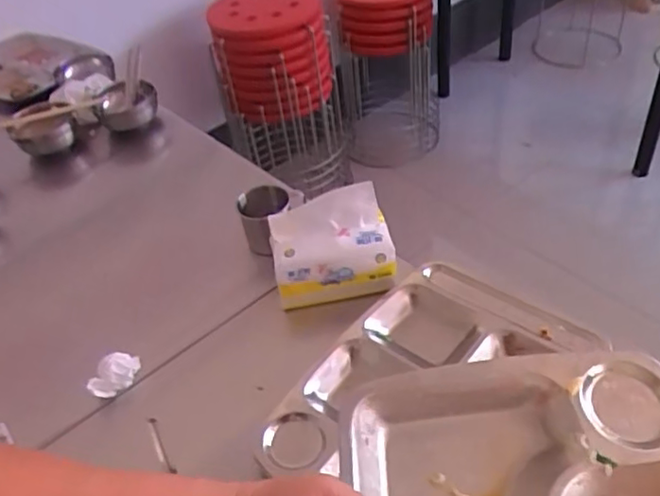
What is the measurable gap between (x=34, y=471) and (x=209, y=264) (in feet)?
2.91

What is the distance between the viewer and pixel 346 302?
2.578ft

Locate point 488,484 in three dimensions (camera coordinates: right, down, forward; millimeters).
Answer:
(106, 157, 405)

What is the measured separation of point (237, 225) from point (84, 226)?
0.33 m

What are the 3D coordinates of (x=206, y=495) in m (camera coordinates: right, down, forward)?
(-0.075, 0.150, 0.369)

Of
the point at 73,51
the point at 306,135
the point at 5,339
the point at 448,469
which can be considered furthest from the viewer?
the point at 306,135

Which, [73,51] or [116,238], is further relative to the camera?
[73,51]

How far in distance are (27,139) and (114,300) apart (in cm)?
35.9

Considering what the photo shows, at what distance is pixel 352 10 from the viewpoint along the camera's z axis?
6.403 ft

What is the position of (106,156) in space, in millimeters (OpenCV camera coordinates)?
(-441, -180, 1198)

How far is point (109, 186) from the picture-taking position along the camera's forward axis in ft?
4.04

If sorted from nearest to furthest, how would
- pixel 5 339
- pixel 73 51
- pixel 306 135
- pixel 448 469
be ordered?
pixel 448 469
pixel 5 339
pixel 73 51
pixel 306 135

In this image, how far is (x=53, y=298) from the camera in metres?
1.25

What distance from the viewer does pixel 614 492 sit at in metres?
0.39

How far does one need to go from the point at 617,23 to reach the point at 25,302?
2.48 metres

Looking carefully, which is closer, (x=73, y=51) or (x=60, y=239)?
(x=60, y=239)

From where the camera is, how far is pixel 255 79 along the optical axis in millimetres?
1702

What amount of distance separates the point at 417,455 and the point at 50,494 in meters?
0.23

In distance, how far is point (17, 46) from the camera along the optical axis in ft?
4.89

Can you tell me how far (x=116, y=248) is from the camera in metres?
1.25

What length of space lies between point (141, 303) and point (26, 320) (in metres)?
0.23

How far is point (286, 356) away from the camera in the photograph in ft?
2.38

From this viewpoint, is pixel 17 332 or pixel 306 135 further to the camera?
pixel 306 135
